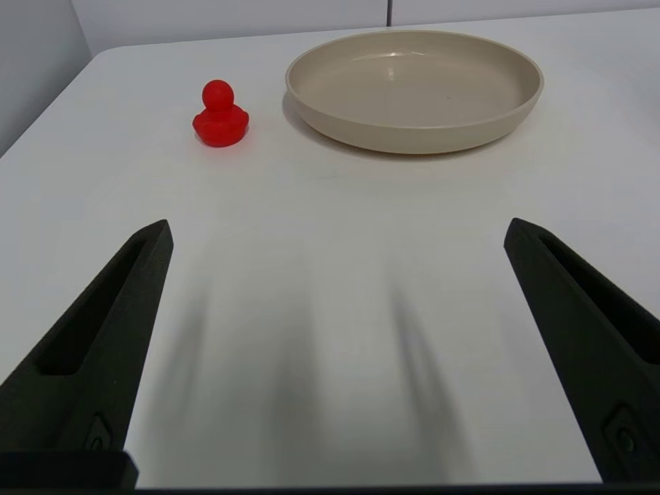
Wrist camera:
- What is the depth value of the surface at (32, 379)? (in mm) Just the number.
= 69
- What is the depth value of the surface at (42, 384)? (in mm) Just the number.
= 68
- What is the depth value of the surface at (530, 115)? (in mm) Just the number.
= 383
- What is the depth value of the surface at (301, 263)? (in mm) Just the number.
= 256
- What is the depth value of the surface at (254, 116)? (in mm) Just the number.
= 404
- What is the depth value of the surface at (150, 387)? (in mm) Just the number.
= 198
